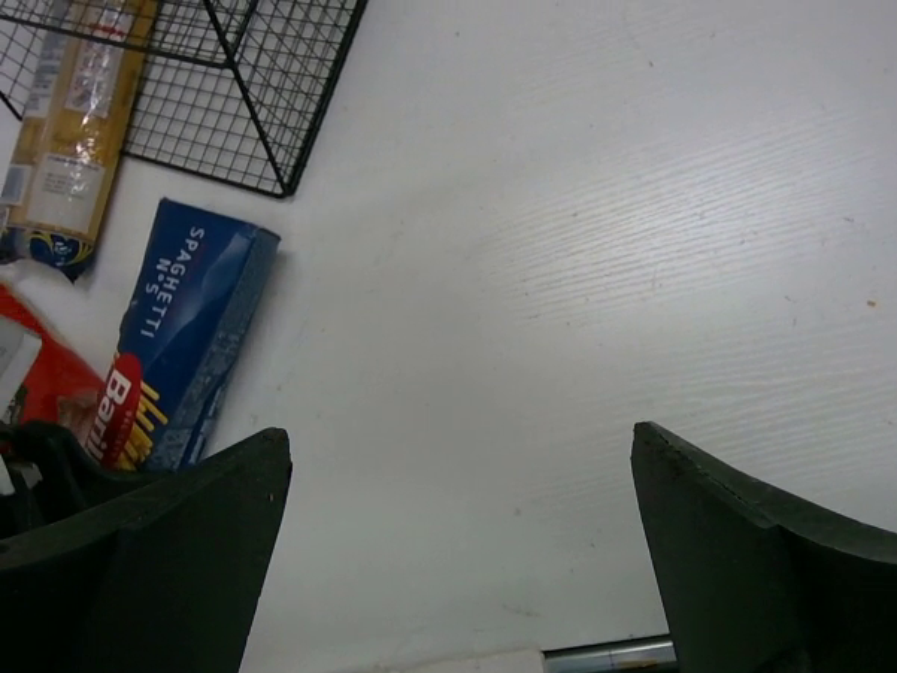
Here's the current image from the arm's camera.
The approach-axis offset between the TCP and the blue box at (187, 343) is 15 cm.
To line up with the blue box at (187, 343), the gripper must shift left.
